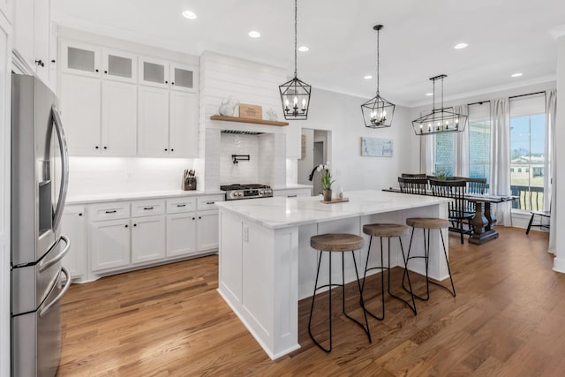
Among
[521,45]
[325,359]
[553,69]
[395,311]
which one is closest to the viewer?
[325,359]

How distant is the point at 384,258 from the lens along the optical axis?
137 inches

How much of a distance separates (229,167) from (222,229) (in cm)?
212

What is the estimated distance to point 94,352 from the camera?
6.48ft

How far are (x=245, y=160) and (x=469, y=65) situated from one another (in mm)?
4142

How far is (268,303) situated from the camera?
2.02 metres

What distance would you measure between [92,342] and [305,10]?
12.1 ft

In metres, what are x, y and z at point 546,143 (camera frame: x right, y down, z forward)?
(5.01, -0.85, 5.38)

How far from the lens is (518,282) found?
312 cm

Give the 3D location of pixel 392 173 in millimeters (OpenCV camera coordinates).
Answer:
(2876, -393, 7422)

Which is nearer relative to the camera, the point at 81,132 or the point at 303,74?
the point at 81,132

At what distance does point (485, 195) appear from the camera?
522cm

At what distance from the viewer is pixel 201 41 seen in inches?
154

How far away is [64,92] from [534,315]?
5.24 metres

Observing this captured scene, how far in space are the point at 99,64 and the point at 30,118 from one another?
8.97ft

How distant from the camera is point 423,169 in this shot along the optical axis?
7.47m

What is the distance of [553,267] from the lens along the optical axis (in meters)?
3.53

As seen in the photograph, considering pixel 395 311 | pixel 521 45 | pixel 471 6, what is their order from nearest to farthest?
1. pixel 395 311
2. pixel 471 6
3. pixel 521 45

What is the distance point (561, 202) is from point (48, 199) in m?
5.02

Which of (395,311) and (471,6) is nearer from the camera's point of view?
(395,311)

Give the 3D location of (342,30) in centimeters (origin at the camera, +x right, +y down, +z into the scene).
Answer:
(76, -201, 362)

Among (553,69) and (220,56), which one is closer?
(220,56)

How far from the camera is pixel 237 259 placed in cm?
251
